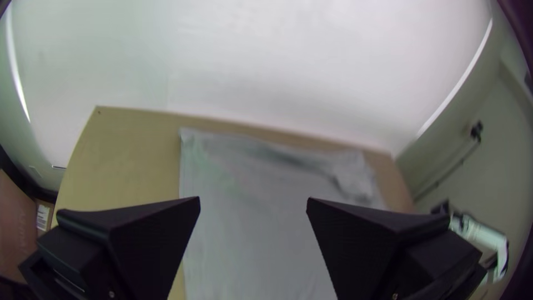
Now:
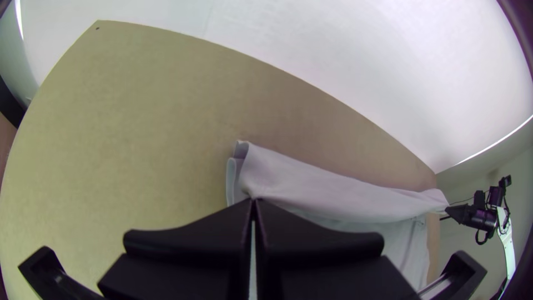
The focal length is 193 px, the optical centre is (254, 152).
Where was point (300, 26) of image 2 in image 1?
[220, 89]
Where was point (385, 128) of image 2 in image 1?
[315, 133]
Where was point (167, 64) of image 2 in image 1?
[150, 132]
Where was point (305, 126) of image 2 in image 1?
[235, 149]
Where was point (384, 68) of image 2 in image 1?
[287, 93]
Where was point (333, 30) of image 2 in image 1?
[240, 84]
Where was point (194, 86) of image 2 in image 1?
[167, 141]
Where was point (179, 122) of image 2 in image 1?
[163, 161]
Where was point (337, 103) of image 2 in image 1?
[261, 128]
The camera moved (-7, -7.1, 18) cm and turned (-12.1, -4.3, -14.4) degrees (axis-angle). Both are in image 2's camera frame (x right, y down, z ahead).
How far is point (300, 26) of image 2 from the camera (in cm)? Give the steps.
Same point in image 1: (220, 89)
Lens distortion: too large to triangulate
Estimated depth ≈ 24.6 cm
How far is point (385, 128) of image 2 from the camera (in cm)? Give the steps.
Same point in image 1: (315, 133)
Lens distortion: too large to triangulate
Estimated depth ≈ 44.0 cm
